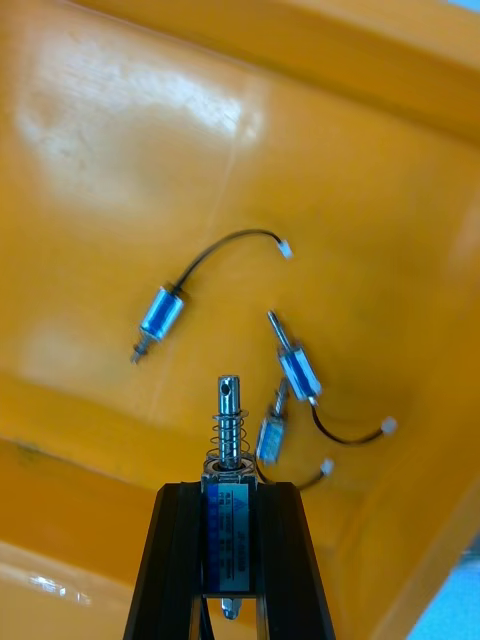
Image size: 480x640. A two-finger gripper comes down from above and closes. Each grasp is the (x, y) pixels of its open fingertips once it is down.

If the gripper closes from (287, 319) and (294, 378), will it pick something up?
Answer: No

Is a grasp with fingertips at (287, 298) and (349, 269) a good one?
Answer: No

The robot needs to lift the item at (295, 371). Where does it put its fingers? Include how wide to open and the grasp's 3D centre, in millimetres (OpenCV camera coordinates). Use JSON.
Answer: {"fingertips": [[262, 361], [320, 337]], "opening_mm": 37, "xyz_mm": [36, 23, 230]}

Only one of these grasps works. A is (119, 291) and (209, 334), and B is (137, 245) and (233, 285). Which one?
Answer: A

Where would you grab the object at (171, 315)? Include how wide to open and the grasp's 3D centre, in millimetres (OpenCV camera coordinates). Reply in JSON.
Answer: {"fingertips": [[140, 290], [194, 324]], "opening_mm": 37, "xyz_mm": [-37, -1, 231]}

